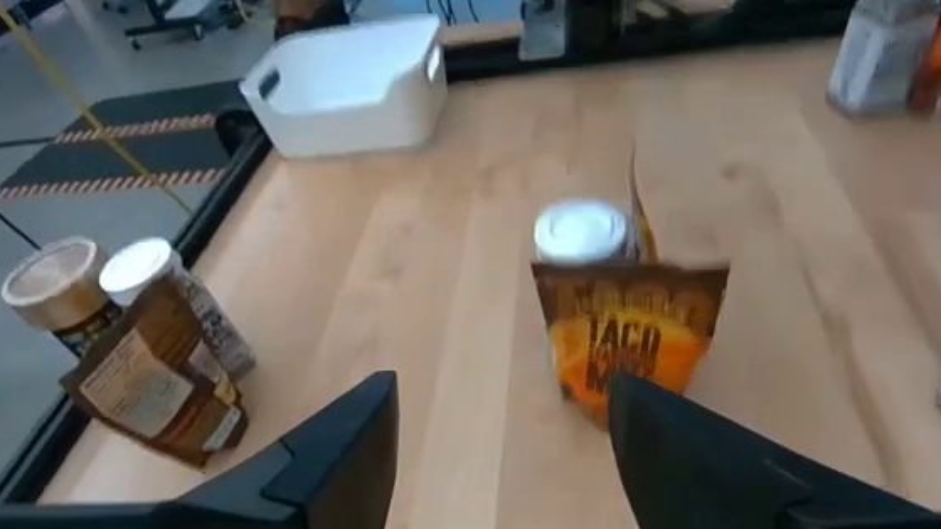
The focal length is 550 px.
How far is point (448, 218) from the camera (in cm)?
47.1
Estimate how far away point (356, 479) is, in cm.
7.7
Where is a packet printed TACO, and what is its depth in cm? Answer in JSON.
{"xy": [628, 312], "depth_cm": 24.4}
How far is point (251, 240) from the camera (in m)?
0.508
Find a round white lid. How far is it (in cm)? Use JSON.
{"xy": [579, 228], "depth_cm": 26.6}
